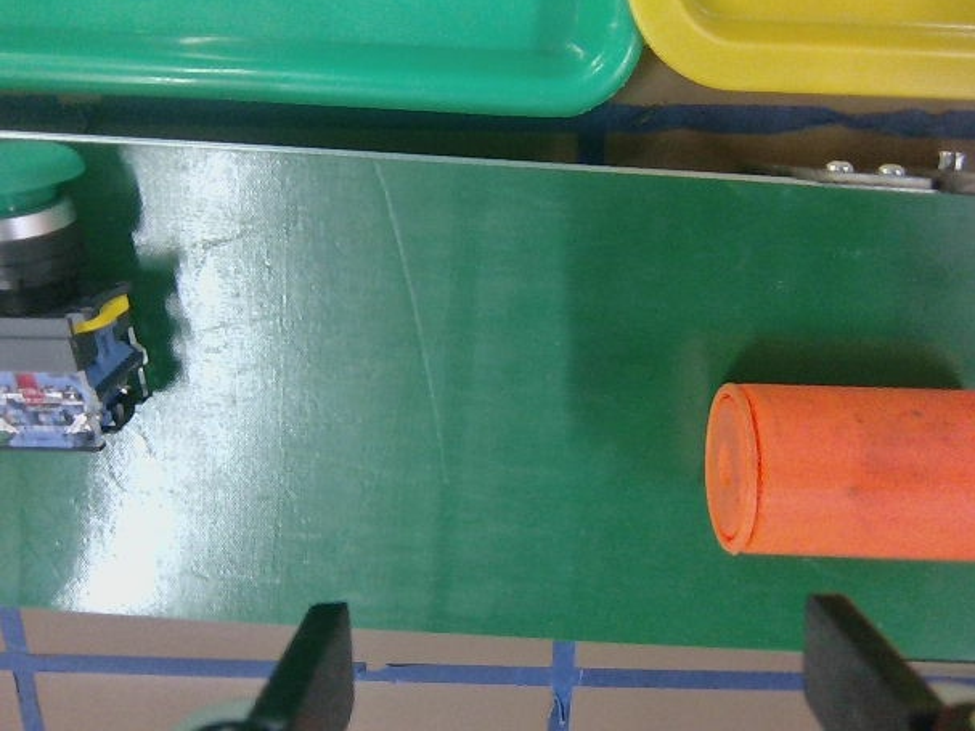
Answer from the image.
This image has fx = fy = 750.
[request] Tell me whether the green tray at (461, 36) is left or right of the end effector.
[reply] Looks like left.
[request] 8 cm forward along the gripper axis — would that still leave it short of the green tray at (461, 36)?
[reply] yep
[request] In the wrist cam, what up/down offset separates the end effector's pointing axis from the green tray at (461, 36)?
[reply] 15.2 cm up in the tool frame.
